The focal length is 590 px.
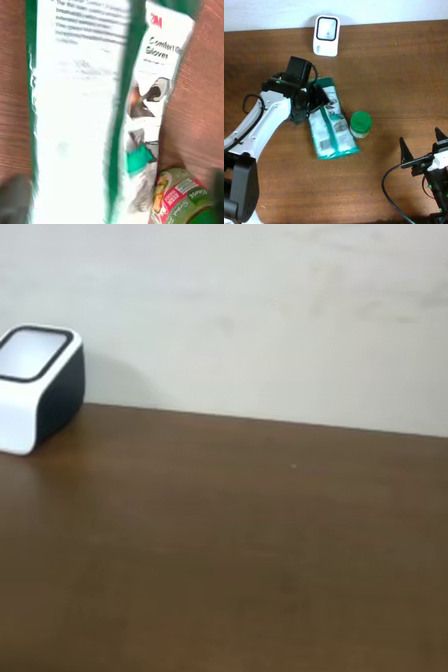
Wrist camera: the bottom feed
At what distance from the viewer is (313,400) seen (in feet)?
2.041

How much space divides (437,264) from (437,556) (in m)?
0.273

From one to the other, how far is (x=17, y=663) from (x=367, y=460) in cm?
37.2

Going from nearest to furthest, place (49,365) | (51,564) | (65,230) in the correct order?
(51,564) < (49,365) < (65,230)

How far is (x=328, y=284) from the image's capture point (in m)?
0.572

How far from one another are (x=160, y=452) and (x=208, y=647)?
250 mm

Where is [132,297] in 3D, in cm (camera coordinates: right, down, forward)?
(-9.4, -15.4, 59.8)

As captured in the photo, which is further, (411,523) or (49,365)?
(49,365)

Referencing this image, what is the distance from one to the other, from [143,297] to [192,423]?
0.453 ft

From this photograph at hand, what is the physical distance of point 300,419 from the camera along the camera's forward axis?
63.3 cm

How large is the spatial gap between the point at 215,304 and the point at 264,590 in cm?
31.5

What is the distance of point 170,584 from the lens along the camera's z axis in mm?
382

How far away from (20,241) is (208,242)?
0.194 m

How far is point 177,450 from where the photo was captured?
557 millimetres

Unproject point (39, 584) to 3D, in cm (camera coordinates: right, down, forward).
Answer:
(-12.1, 8.9, 36.9)

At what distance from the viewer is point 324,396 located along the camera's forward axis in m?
0.619

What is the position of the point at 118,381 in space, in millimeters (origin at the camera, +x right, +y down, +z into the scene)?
(-117, -72, 638)

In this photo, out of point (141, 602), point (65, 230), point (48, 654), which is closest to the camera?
point (48, 654)

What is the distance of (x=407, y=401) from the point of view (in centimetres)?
61.1

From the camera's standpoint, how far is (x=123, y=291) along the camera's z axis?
59.7 centimetres

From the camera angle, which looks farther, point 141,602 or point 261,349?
point 261,349

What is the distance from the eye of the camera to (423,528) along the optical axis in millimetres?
465

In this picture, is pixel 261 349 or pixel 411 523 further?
pixel 261 349
